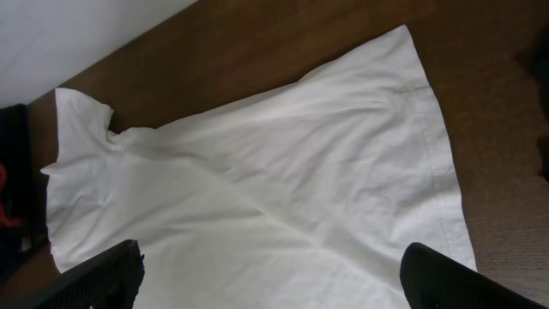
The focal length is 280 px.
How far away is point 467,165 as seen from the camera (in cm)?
25.9

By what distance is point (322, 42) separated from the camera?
12.45 inches

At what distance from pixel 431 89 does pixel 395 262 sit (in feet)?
0.577

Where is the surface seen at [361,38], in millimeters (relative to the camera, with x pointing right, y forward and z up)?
(97, 300, 125)

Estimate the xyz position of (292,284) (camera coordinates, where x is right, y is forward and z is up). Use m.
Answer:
(0.024, 0.322, -0.152)

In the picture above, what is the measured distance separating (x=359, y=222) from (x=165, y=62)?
0.345 m

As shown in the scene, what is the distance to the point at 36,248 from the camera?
429 millimetres

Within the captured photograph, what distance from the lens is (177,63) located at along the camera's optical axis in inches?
15.73

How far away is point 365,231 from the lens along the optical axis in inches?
11.50

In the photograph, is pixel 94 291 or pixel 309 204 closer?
pixel 94 291

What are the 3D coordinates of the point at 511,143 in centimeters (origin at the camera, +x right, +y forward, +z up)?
(21.4, 24.6, 0.9)

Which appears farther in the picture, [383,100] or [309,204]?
[309,204]

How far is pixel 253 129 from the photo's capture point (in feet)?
1.140

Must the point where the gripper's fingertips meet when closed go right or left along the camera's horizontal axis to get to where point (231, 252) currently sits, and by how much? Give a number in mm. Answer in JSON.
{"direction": "left", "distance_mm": 52}

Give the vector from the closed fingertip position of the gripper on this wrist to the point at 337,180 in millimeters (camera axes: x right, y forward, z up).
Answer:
(72, 211, 5)

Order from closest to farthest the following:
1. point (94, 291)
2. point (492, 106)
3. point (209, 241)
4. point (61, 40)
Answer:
point (94, 291)
point (492, 106)
point (209, 241)
point (61, 40)

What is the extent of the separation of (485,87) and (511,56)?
32mm

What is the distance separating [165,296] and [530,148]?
461 mm

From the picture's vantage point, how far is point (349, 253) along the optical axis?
29.8cm

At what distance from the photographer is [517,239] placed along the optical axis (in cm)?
24.3

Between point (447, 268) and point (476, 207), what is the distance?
23.2 centimetres

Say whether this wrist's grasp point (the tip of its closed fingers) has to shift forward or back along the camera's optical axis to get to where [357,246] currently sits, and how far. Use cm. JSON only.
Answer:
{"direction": "forward", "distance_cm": 20.1}

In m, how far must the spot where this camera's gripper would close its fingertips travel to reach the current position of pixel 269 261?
0.257

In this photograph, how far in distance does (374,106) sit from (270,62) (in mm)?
135

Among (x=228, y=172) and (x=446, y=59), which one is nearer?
(x=446, y=59)

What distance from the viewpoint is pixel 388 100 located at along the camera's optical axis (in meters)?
0.287

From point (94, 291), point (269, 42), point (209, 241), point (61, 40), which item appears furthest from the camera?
point (61, 40)
